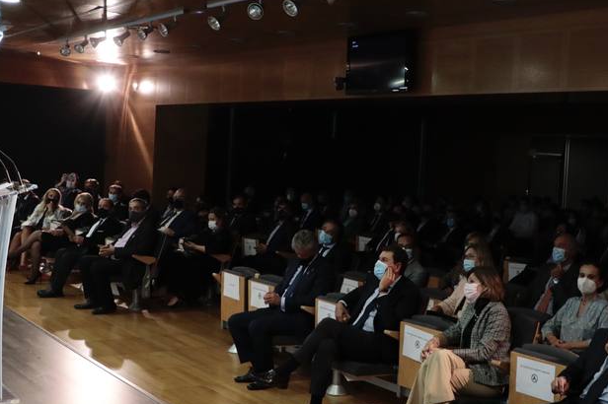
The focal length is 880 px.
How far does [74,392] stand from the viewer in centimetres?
583

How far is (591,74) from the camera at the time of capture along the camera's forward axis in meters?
7.92

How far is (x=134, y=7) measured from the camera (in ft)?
30.9

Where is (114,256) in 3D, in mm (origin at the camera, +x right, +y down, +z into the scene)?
(-1970, 577, 9424)

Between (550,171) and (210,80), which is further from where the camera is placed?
(550,171)

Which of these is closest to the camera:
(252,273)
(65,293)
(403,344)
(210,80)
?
(403,344)

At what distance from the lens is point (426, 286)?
7272 mm

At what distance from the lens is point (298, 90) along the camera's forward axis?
468 inches

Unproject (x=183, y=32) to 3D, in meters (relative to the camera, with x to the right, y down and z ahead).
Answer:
(-1.53, -2.19, 11.53)

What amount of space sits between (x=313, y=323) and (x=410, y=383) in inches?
48.5

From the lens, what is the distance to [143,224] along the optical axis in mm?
9412

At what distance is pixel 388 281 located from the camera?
19.6ft

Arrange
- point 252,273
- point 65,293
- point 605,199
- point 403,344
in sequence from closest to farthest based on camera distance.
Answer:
point 403,344
point 252,273
point 65,293
point 605,199

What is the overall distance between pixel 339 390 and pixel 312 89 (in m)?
6.08

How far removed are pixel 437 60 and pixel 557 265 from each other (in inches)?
144

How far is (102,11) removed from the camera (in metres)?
9.90

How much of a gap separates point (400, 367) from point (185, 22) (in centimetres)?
626

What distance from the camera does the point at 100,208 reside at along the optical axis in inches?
439

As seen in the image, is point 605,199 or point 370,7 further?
point 605,199

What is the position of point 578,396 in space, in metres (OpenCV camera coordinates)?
(1.41, 1.00, 4.37)

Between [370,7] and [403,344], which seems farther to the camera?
[370,7]

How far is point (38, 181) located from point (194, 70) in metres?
4.81

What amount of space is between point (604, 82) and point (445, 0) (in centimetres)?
164
